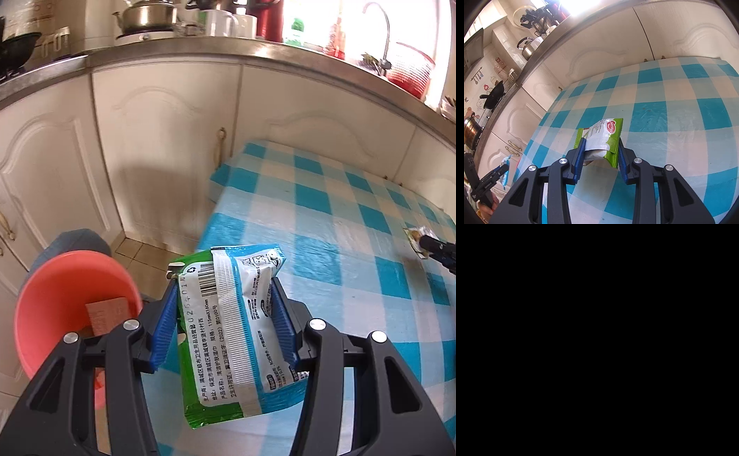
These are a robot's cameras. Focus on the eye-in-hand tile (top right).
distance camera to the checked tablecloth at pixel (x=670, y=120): 124 mm.
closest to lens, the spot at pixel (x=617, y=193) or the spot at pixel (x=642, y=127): The spot at pixel (x=617, y=193).
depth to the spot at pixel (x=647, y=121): 143 mm.
